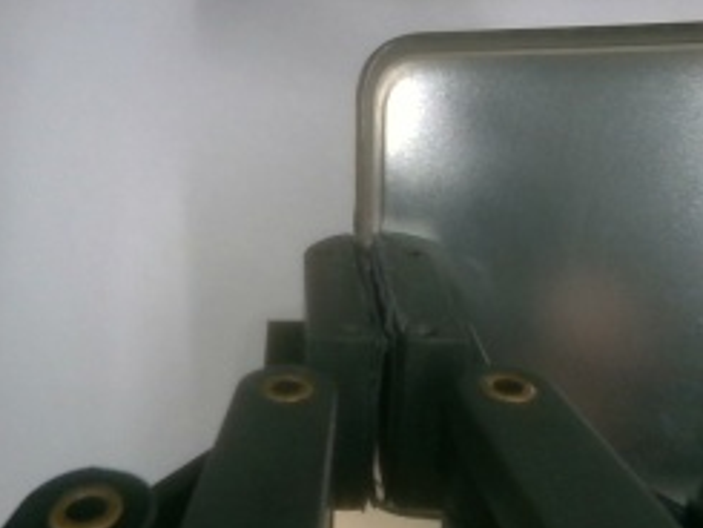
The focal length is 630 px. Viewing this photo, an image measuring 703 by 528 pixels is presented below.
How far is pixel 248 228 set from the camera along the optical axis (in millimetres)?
203

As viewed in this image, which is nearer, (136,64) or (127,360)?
(127,360)

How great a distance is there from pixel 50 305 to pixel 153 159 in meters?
0.060

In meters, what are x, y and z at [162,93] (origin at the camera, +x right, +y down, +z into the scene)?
(-0.070, -0.063, 0.222)

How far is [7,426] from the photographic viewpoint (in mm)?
164

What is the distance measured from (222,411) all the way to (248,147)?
0.093 metres

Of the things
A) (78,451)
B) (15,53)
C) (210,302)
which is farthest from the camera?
(15,53)

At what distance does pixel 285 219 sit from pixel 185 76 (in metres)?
0.072

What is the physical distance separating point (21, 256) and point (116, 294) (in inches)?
1.29

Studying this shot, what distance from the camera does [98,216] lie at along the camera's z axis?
0.196 meters

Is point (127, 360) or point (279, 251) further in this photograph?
point (279, 251)

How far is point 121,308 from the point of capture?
184 millimetres

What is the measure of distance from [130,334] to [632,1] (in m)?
0.257

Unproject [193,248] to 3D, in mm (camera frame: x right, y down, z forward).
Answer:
(-51, -5, 197)

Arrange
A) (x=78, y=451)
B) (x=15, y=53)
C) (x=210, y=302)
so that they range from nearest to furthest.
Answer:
1. (x=78, y=451)
2. (x=210, y=302)
3. (x=15, y=53)

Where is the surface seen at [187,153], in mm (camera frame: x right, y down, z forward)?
(-57, -38, 212)

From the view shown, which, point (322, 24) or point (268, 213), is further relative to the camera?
point (322, 24)

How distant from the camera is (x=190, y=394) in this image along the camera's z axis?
17.6cm

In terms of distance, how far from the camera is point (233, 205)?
20.6 centimetres

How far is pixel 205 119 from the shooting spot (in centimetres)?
22.0

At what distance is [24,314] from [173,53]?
11.3 centimetres

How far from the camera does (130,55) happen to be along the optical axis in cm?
22.7

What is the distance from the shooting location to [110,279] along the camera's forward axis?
0.187m
